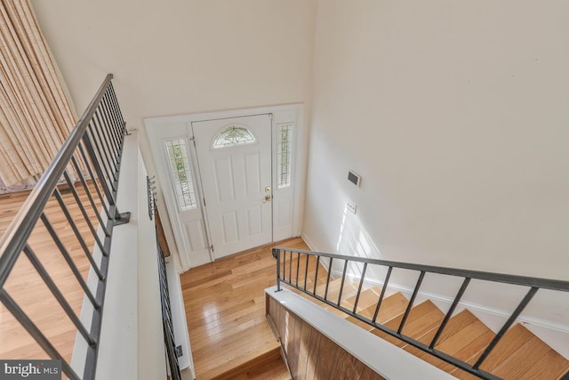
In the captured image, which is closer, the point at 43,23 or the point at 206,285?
the point at 43,23

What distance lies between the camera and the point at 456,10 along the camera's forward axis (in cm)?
156

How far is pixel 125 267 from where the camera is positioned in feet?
3.72

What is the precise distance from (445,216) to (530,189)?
1.80 feet

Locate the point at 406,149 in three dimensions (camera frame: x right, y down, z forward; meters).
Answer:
(1.00, -0.34, 2.10)

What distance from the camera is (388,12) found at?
202cm

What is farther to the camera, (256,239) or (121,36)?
(256,239)

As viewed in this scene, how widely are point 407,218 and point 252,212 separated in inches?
90.2

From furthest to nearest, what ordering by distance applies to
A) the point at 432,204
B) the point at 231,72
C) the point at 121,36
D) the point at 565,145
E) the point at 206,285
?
1. the point at 206,285
2. the point at 231,72
3. the point at 121,36
4. the point at 432,204
5. the point at 565,145

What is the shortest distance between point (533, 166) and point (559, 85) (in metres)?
0.40

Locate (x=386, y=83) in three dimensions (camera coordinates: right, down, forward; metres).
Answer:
(0.86, -0.91, 2.17)

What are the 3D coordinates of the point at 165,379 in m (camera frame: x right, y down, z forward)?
(-0.60, 0.96, 1.29)

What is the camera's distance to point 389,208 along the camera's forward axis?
238 cm

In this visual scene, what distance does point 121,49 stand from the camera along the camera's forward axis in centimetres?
237

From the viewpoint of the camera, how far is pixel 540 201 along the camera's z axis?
4.50ft

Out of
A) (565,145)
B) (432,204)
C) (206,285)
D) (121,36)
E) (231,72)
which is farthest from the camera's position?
(206,285)

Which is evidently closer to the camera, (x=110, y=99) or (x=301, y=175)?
(x=110, y=99)

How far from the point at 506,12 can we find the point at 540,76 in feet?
1.27

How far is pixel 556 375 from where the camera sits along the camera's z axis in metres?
1.32

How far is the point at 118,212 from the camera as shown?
143 cm

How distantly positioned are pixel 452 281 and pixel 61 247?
2312 mm

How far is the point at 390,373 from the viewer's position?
3.64ft

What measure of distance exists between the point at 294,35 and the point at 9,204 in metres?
3.25
